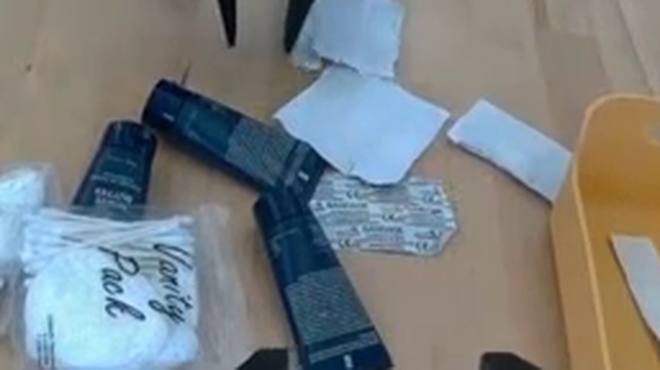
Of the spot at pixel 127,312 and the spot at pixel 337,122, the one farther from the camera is the spot at pixel 337,122.
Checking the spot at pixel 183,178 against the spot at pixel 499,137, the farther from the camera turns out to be the spot at pixel 499,137.
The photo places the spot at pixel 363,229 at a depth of 455 millimetres.
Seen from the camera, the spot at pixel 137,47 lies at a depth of 512 millimetres.
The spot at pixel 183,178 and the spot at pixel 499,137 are 201 millimetres apart.
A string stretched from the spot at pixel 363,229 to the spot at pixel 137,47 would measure 182 millimetres.
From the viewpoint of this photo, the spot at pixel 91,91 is 480 millimetres away.
